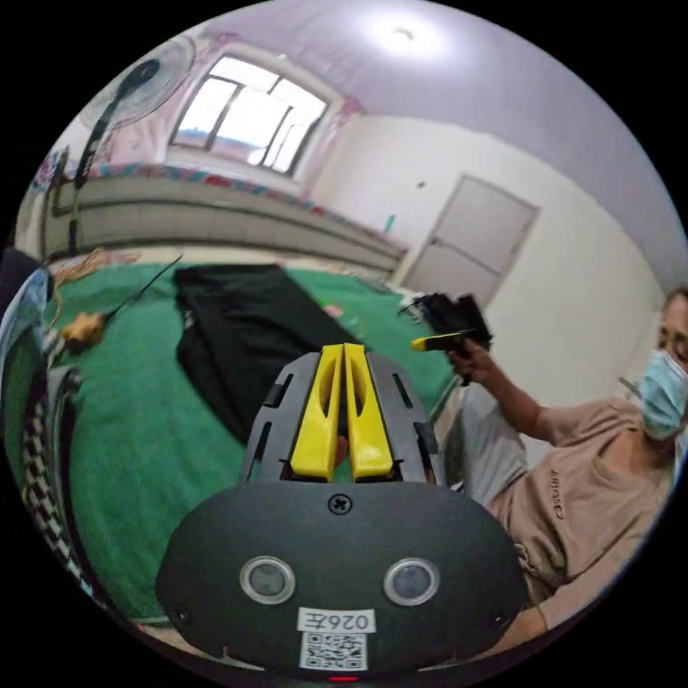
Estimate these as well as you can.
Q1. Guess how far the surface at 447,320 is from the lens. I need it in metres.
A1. About 1.029 m.

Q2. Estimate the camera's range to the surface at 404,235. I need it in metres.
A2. About 2.881 m.

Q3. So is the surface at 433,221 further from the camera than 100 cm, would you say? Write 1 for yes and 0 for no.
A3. 1

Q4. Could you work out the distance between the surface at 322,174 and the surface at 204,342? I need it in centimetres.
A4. About 466.6 cm.

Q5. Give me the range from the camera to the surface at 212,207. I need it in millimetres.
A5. About 936 mm.

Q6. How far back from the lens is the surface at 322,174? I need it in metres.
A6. About 3.229 m.

